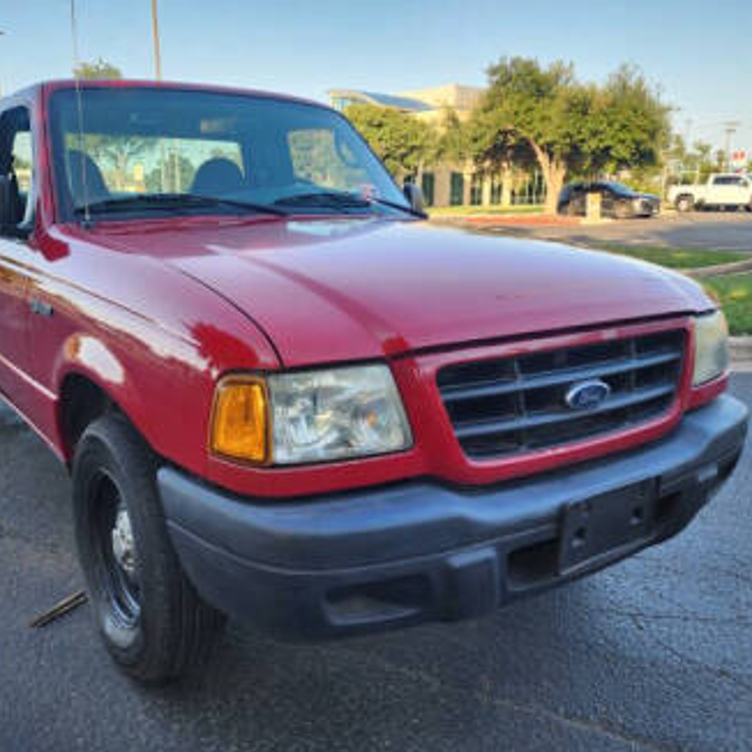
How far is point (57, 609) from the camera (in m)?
2.72
